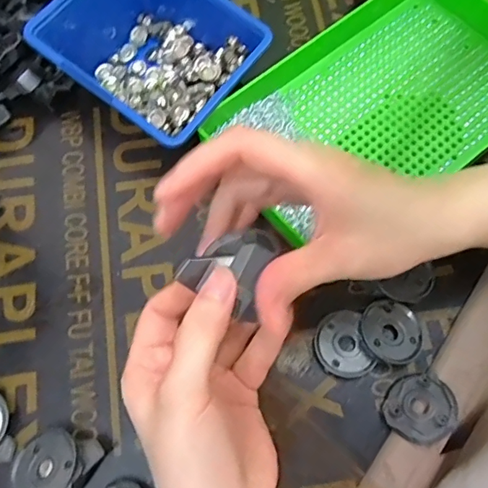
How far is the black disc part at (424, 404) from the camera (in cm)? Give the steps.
Edge pixels: (380, 409), (458, 409)
Real size ≈ 4.8 cm
Size in the image = 458 − 380 = 78 px
Focal length ≈ 490 px
Depth = focal length × real size ÷ size in the image = 490 × 4.8 ÷ 78 = 30.2 cm
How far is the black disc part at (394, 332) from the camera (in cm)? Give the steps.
Edge pixels: (390, 300), (391, 365)
Real size ≈ 4.3 cm
Size in the image = √((391 − 390)² + (365 − 300)²) = 65 px
Depth = focal length × real size ÷ size in the image = 490 × 4.3 ÷ 65 = 32.4 cm
